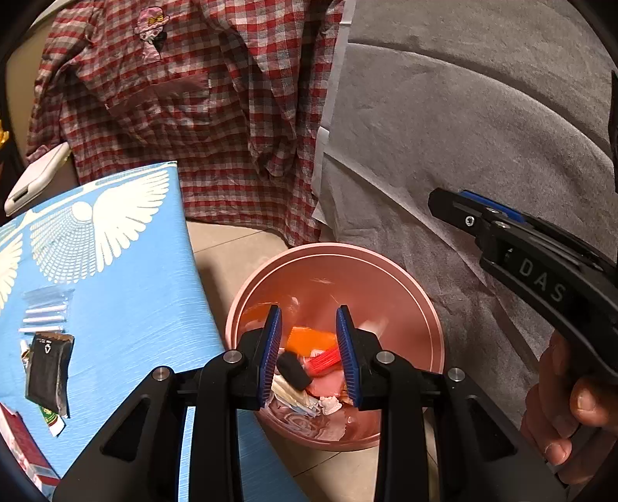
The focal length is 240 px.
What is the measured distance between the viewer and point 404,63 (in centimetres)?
19.5

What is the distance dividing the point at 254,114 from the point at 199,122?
154 millimetres

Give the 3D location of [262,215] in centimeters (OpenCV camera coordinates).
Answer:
(-12.9, -9.7, 64.6)

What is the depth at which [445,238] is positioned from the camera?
24.2 cm

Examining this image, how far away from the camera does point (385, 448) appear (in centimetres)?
4.3

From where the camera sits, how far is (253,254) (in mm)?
637

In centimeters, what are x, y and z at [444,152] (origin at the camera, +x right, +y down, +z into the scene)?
(14.1, -10.3, 20.6)

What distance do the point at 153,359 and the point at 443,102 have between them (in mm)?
352

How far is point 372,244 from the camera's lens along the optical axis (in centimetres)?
35.2

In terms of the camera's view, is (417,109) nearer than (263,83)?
Yes

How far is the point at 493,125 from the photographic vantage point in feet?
0.477

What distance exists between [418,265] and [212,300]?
0.461 m

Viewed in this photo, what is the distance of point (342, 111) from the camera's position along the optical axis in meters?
0.308

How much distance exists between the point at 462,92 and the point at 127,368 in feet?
1.268

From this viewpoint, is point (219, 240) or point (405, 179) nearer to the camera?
point (405, 179)

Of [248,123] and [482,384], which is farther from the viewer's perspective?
[248,123]

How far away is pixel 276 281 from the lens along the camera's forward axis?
30.3 centimetres

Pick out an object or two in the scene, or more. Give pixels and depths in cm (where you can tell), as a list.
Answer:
- blue table [127, 294]: 17.7 cm
- black packet [47, 372]
- red box [325, 362]: 35.4 cm
- plaid shirt [201, 96]: 38.5 cm
- grey sofa [484, 135]: 15.7 cm
- pink bin [407, 279]: 29.9 cm
